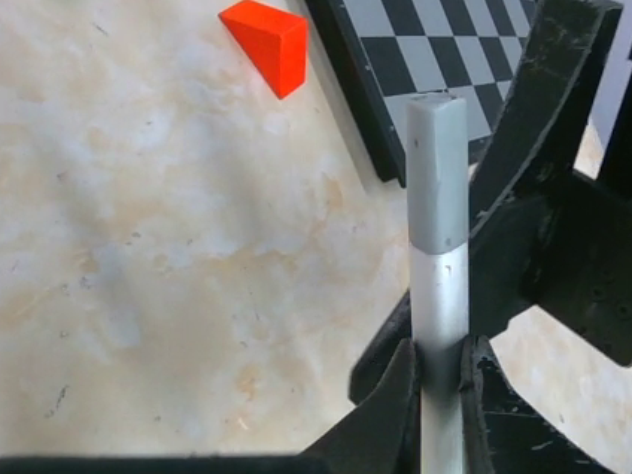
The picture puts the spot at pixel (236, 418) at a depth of 10.4 inches.
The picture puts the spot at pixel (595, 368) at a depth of 19.1 inches.
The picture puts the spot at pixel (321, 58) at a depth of 14.5 inches.
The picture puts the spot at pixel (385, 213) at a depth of 14.4 inches.
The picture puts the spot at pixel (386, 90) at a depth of 14.4 inches.
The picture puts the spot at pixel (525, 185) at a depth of 6.5 inches.
